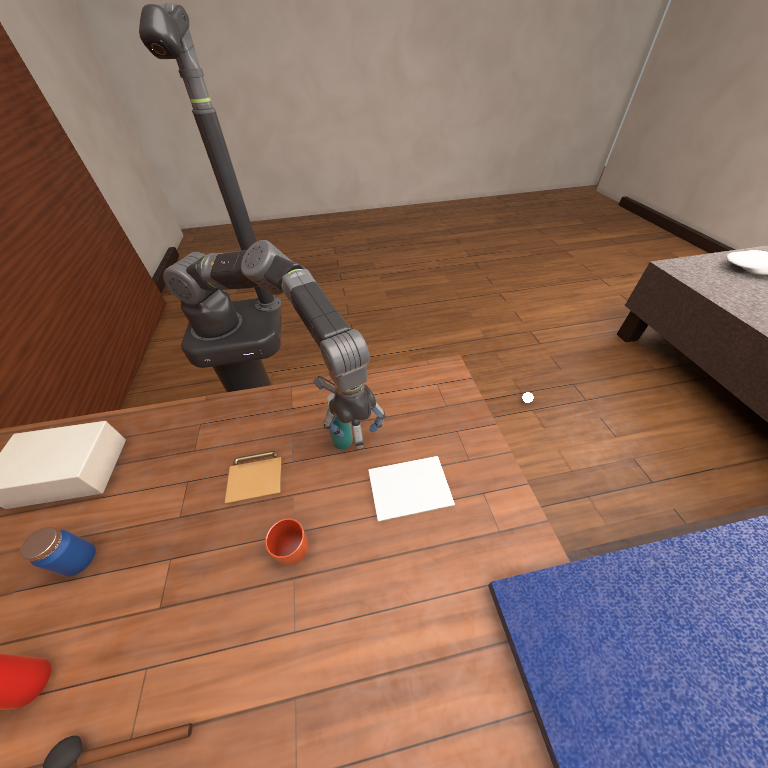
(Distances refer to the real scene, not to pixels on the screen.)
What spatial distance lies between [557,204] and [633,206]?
30.40 inches

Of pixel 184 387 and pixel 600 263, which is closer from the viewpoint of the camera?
pixel 184 387

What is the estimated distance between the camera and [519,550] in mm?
697

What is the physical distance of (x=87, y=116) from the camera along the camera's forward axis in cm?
236.3

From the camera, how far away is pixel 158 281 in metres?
2.847

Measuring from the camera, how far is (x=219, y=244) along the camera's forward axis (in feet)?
11.443

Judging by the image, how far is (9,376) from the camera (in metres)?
1.358

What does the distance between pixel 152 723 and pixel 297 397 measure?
0.700 m

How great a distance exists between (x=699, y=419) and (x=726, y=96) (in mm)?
3004

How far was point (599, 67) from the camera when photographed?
3.484 meters

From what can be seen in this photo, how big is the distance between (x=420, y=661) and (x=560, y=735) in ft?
0.722

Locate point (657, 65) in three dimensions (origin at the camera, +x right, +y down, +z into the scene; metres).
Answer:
(2.688, -3.130, 3.272)

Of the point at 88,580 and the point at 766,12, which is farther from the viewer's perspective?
the point at 766,12

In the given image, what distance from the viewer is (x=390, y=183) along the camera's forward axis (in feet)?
12.746

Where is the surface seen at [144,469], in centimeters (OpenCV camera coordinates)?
(-61.5, 21.9, 85.5)

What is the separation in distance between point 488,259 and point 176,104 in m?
3.209

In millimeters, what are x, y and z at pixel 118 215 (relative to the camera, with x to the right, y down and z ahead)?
(-2022, -1283, 2535)

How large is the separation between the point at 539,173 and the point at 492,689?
5.060 m

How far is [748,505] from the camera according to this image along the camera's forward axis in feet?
4.876

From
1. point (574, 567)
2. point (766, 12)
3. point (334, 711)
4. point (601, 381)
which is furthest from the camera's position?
point (766, 12)

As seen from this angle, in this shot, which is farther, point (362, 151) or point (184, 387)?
point (362, 151)

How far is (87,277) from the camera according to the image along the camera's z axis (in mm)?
1890

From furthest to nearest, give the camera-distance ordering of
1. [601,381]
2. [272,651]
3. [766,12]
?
1. [766,12]
2. [601,381]
3. [272,651]
